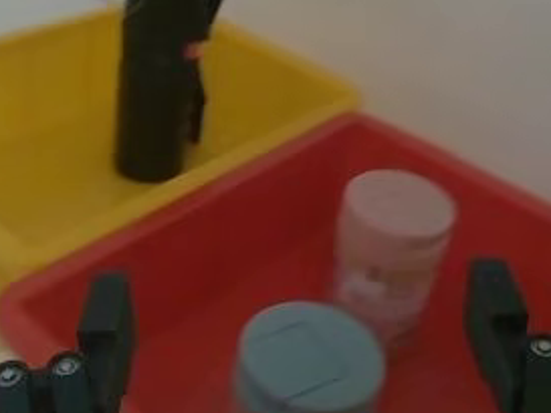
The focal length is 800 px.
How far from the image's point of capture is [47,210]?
1.450ft

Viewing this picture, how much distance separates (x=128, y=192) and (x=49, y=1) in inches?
10.87

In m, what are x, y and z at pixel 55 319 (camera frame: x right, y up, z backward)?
(-0.084, -0.043, -0.309)

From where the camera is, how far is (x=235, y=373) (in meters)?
0.275

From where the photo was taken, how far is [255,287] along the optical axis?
0.414 metres

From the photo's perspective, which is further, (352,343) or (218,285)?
(218,285)

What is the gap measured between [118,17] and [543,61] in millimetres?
270

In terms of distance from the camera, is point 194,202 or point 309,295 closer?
point 194,202

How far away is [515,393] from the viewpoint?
153mm

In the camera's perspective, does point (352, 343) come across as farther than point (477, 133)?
No

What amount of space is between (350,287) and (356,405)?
105 millimetres

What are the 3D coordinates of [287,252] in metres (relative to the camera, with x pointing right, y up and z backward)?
(0.006, -0.024, -0.439)

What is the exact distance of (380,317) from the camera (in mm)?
366

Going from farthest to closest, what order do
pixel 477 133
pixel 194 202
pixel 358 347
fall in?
pixel 477 133 > pixel 194 202 > pixel 358 347

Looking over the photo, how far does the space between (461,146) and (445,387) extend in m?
0.189

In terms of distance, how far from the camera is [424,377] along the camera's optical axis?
15.14 inches

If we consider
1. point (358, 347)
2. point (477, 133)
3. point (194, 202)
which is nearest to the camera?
point (358, 347)

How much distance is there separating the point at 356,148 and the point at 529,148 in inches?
4.80

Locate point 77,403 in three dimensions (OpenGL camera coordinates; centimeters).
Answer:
(-3.6, -3.6, -14.8)

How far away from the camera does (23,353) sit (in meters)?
0.276

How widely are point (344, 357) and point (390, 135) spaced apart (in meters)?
0.182

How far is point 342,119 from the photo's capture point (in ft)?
1.426

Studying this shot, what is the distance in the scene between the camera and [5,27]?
0.607 m
